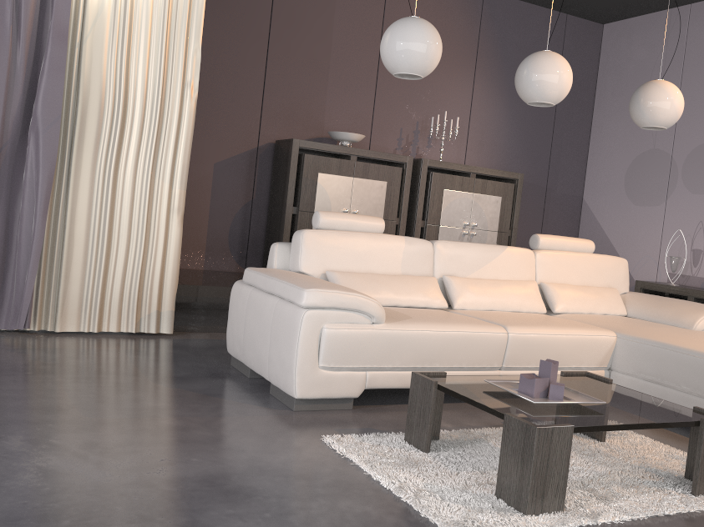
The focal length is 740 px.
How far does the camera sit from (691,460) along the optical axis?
276 cm

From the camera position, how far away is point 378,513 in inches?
85.3

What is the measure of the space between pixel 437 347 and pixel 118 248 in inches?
80.3

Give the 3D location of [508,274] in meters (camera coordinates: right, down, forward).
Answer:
(0.92, 0.07, 4.36)

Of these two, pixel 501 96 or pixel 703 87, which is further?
pixel 501 96

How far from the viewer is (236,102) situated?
571cm

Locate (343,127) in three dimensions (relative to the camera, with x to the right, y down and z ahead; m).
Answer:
(-0.07, -1.13, 6.15)

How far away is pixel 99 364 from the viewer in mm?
3578

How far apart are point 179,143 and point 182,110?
0.64 ft

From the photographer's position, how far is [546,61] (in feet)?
12.8

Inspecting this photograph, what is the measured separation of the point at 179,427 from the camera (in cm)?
275

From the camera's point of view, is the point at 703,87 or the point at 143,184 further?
the point at 703,87

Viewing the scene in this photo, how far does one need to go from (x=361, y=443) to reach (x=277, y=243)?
141 cm

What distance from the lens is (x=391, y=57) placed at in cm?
354

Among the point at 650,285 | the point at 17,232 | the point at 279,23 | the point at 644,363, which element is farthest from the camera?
the point at 650,285

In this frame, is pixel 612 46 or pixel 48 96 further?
pixel 612 46

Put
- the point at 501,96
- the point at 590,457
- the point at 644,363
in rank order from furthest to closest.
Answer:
1. the point at 501,96
2. the point at 644,363
3. the point at 590,457

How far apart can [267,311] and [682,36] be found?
199 inches

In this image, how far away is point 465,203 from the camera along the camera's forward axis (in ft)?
20.7

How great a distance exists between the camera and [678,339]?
12.1 feet

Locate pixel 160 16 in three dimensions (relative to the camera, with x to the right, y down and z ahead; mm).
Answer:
(-1115, -1443, 4259)

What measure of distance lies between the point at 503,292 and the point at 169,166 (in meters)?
2.09

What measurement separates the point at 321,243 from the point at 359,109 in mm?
2678
